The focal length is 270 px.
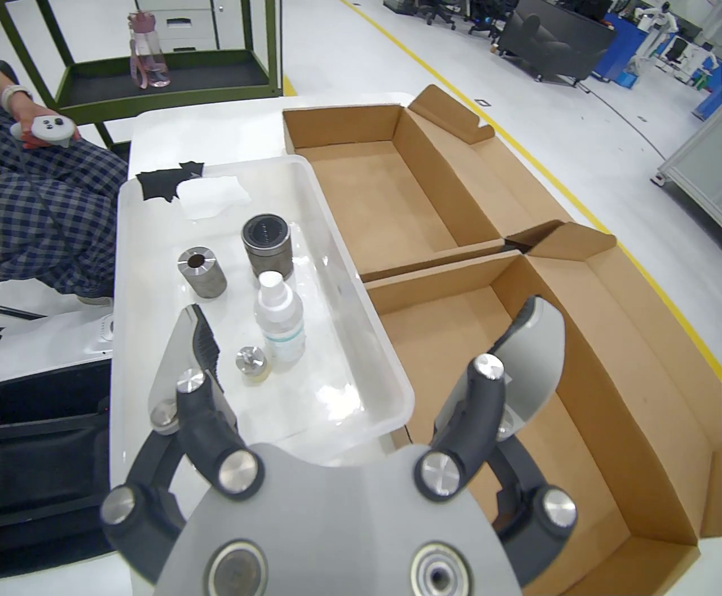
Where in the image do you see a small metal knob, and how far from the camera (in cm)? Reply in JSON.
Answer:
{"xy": [251, 362], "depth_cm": 25.0}

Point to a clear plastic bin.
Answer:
[333,242]

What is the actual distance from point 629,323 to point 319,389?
46.0 centimetres

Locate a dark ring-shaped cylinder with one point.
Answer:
(266, 244)

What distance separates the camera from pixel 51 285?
19.77 inches

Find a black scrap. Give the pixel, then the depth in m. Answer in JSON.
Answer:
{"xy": [164, 181], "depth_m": 0.281}

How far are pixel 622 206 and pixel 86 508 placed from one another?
2844mm

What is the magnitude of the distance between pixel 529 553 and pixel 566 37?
13.689ft

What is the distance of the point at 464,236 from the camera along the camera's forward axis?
0.38 meters

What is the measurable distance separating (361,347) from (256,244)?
151 mm

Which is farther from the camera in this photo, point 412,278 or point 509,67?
point 509,67

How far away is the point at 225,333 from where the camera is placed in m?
0.30

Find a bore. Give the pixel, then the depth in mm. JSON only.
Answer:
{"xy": [197, 261], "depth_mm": 295}

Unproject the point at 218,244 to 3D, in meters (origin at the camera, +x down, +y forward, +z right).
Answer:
(-0.058, 0.359, -0.176)

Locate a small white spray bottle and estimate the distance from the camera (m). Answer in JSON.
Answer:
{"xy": [279, 318], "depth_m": 0.209}

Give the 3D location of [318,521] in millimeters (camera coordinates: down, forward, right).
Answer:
(45, 50, -6)

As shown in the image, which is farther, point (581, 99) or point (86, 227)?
point (581, 99)

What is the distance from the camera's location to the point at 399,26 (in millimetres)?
2940

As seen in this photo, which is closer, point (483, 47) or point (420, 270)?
point (420, 270)

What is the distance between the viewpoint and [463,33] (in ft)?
10.76

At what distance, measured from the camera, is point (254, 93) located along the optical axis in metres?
0.85

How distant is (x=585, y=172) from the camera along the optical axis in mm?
1839

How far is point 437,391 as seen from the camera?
291 mm
